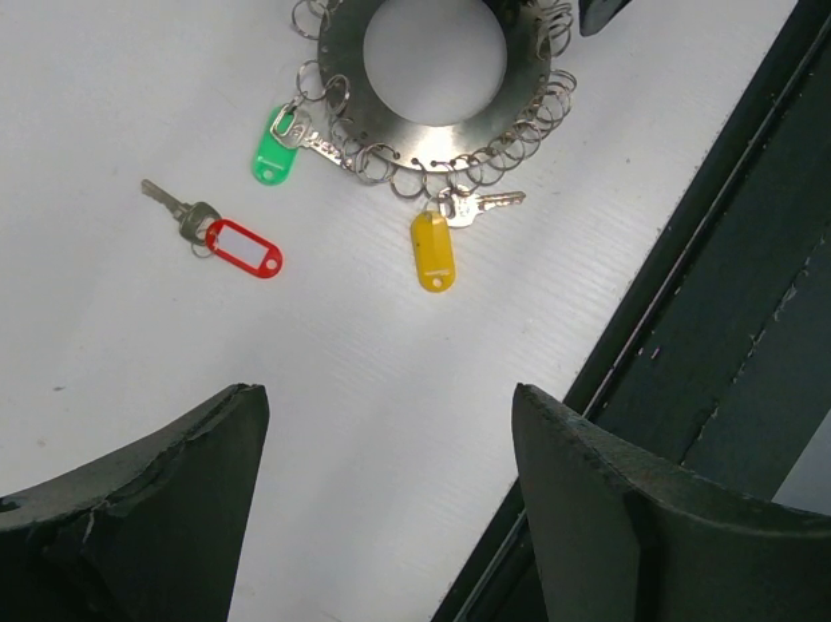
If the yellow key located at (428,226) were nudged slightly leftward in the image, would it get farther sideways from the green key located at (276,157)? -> No.
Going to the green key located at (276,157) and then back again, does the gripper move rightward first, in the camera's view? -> No.
